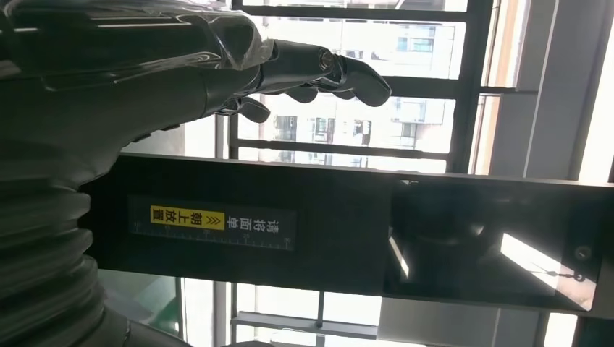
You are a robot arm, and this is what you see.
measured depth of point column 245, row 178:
37 centimetres.
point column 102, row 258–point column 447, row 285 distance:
43 centimetres.
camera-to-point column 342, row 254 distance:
37 centimetres.
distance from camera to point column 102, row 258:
40 centimetres.
